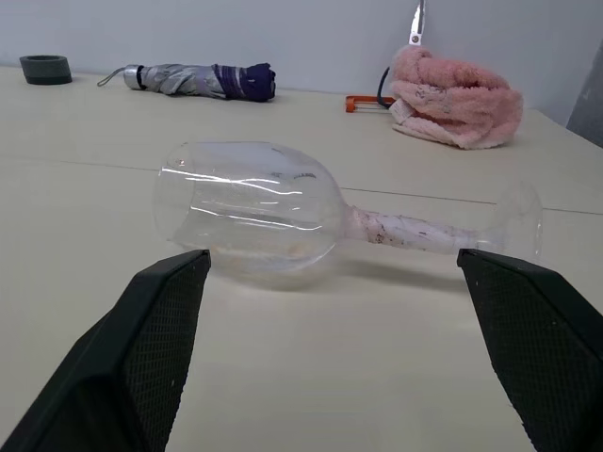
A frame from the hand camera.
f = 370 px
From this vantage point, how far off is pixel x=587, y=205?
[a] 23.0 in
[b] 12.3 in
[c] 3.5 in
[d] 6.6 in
b
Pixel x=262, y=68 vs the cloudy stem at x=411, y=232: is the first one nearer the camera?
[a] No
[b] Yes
a
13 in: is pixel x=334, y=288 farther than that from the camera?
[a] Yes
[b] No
b
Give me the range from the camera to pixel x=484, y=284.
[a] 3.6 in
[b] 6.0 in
a
